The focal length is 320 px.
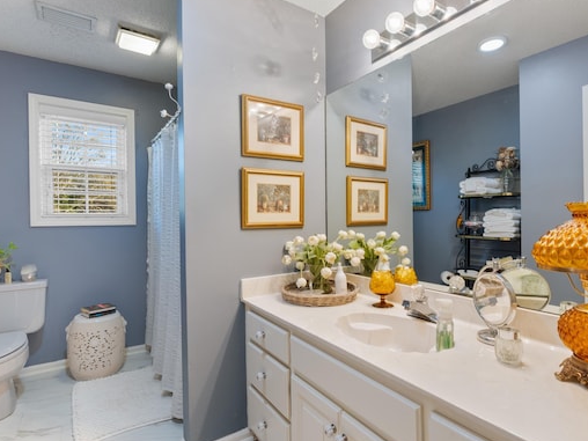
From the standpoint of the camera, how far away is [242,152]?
5.65 feet

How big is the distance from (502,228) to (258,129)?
1.26 m

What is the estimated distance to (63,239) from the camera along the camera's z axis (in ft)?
8.63

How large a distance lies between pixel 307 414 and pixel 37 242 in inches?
97.8

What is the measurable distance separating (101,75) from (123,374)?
2418mm

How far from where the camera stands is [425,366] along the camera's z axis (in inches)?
33.8

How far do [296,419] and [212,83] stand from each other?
62.4 inches

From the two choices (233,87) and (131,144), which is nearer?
(233,87)

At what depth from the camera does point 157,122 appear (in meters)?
3.00

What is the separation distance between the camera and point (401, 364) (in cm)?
87

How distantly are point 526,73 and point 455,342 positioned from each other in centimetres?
94

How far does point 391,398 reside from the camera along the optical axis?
2.75 ft

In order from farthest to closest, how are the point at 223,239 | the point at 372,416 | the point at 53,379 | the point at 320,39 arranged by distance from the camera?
the point at 53,379
the point at 320,39
the point at 223,239
the point at 372,416

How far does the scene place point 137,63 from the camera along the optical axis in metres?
2.60

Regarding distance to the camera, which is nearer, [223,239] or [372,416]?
[372,416]

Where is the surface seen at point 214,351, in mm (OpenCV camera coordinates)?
(-402, 673, 1666)

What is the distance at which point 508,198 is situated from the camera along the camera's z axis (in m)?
1.11

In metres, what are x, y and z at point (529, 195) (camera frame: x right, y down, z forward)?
(0.80, -0.09, 1.05)

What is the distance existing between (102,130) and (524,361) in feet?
10.5

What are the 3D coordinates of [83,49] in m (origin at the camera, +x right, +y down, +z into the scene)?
(-1.52, -1.24, 2.41)

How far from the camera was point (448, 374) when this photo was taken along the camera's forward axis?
31.9 inches

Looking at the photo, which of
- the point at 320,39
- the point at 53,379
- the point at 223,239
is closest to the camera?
the point at 223,239

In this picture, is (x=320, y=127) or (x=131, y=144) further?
(x=131, y=144)
